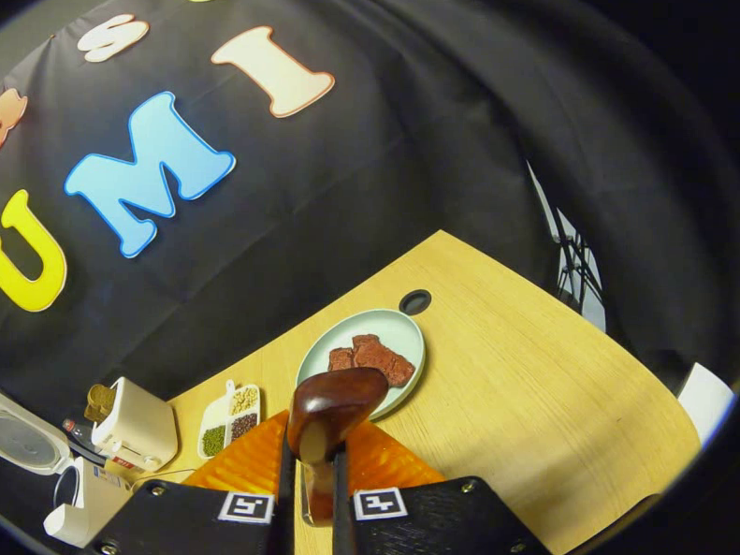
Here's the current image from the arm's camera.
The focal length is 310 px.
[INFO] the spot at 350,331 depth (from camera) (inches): 18.6
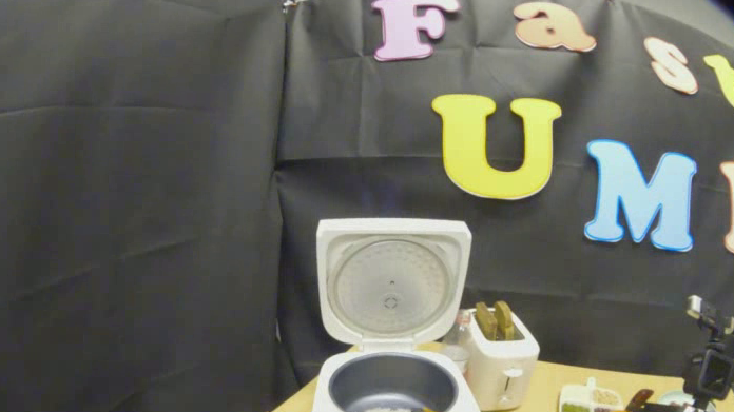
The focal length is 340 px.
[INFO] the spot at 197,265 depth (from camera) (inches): 33.5
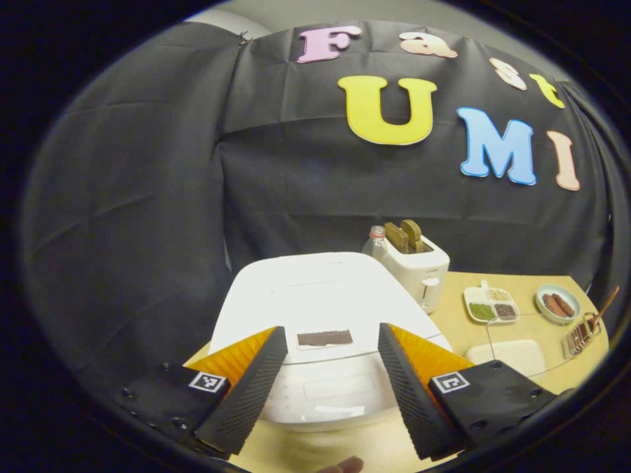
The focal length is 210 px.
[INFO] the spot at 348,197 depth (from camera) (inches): 29.0
